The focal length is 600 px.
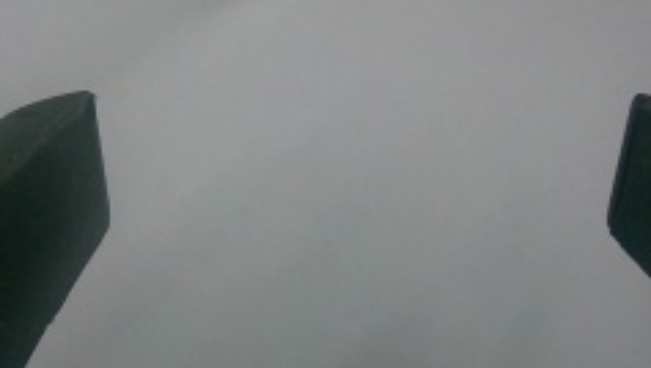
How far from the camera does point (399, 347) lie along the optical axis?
0.476 ft

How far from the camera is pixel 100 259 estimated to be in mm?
164

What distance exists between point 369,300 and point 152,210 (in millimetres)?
68

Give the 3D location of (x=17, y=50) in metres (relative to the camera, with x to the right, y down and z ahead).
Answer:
(-0.117, -0.051, 0.221)

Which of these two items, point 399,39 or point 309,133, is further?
point 399,39

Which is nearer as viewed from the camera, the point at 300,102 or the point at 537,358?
the point at 537,358

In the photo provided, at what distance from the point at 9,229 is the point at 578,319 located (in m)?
0.13

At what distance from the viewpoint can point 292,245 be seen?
0.16 m

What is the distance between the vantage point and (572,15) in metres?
0.21

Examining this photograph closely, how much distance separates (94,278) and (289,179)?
6.0 cm

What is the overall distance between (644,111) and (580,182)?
0.09m

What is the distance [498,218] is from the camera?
16.5 centimetres

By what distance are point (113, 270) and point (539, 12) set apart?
17.0 centimetres

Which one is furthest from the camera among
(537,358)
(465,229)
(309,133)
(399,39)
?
(399,39)

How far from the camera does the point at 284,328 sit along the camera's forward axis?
0.15 m

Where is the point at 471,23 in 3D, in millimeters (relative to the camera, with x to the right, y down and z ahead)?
(53, -59, 215)

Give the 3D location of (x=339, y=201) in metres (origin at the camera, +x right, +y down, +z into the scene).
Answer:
(0.004, 0.005, 0.171)

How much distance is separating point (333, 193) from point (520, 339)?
0.06 meters

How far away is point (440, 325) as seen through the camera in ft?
0.48

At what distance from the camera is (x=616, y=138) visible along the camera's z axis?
179mm

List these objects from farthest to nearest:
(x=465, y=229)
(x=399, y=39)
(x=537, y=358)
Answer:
(x=399, y=39) → (x=465, y=229) → (x=537, y=358)

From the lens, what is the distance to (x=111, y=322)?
15.3 cm

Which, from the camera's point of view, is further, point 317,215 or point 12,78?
point 12,78
